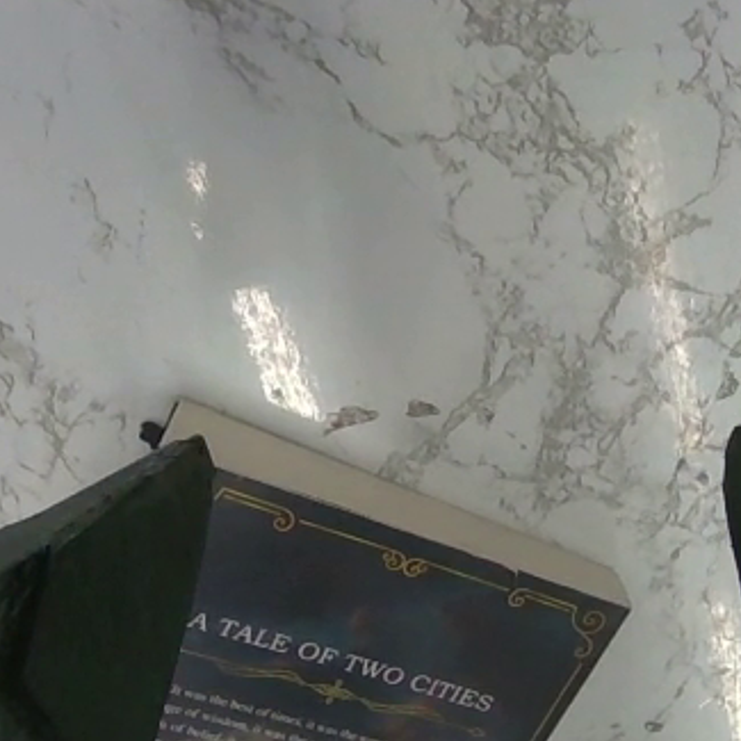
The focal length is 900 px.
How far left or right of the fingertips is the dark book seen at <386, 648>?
0.9 in left.
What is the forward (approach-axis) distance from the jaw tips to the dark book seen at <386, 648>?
About 0.6 in.
